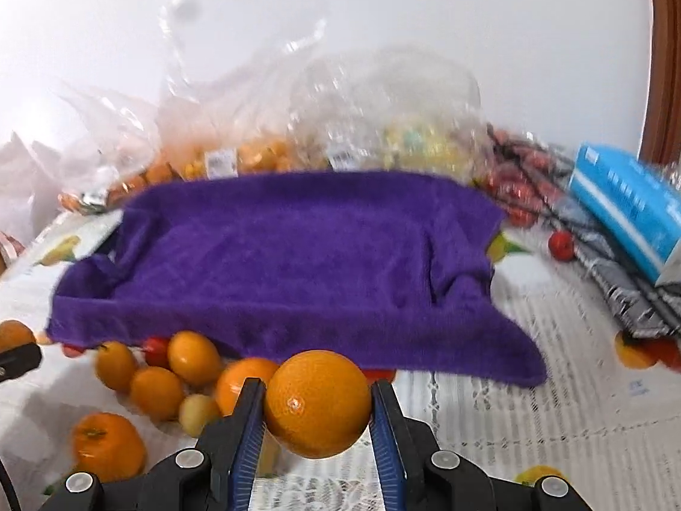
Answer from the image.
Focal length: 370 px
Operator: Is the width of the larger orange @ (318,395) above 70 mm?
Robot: No
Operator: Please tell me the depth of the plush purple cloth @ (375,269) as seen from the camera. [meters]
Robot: 0.291 m
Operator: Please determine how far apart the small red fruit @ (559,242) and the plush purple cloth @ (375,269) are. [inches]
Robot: 6.7 in
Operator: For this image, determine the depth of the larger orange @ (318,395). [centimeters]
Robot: 10.3 cm
